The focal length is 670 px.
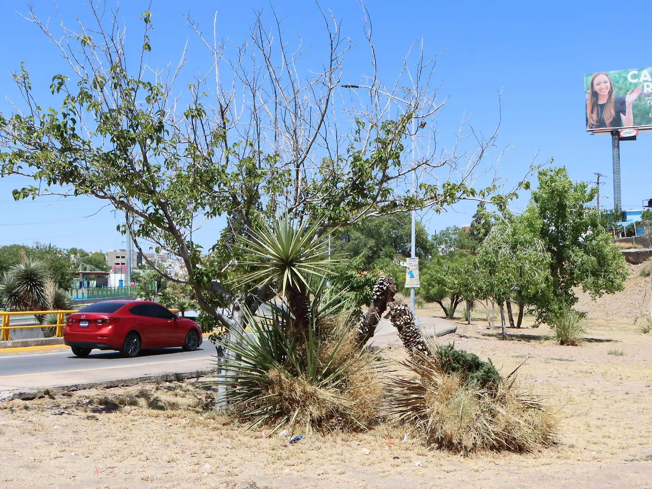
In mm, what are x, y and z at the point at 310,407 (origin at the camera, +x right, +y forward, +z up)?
(-194, 8146, -1994)

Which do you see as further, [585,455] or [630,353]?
[630,353]

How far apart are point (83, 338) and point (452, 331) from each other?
15262 millimetres

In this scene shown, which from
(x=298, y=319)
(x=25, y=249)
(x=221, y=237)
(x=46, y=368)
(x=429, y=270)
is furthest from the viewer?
(x=25, y=249)

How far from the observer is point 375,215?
10.3 metres

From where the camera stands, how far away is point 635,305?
50.5m

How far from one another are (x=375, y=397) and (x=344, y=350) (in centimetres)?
71

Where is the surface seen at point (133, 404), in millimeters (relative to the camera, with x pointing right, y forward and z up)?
(-2898, 9995, -2421)

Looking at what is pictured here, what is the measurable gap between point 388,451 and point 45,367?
1020 cm

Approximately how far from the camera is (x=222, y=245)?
33.6ft

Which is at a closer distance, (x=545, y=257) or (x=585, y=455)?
(x=585, y=455)

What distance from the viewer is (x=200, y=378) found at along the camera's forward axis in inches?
512

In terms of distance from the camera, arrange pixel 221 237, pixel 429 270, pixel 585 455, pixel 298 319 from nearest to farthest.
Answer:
pixel 585 455
pixel 298 319
pixel 221 237
pixel 429 270

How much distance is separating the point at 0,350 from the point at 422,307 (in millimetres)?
43343

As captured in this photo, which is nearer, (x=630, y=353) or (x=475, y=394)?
(x=475, y=394)

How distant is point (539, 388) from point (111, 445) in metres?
7.72

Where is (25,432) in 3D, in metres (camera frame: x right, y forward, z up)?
(-3.53, 7.76, -2.22)

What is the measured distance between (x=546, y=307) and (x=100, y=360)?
17526 millimetres

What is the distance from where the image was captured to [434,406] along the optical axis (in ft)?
25.2

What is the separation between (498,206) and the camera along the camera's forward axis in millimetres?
10388

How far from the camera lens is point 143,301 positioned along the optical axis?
18.4 m

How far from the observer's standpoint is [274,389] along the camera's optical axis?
8.38 m

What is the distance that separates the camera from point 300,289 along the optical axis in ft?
28.3
